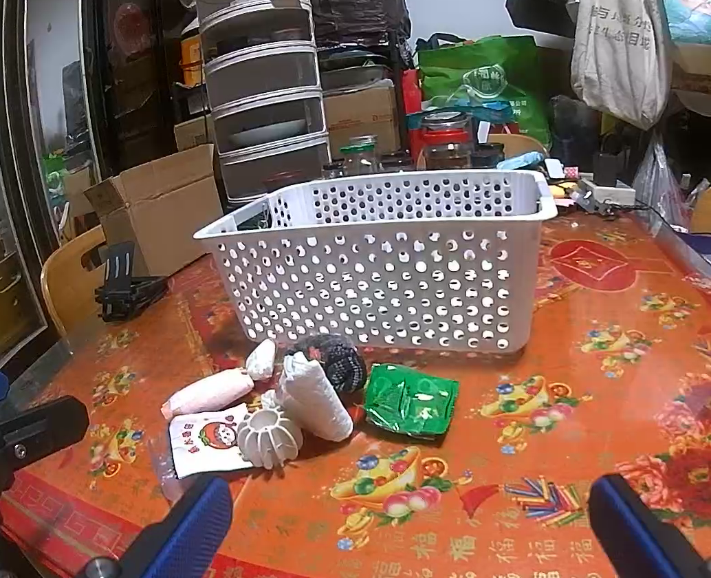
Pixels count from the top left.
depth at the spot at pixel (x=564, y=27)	88.3 cm
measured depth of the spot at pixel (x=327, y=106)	116.8 cm
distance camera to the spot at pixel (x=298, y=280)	34.1 cm
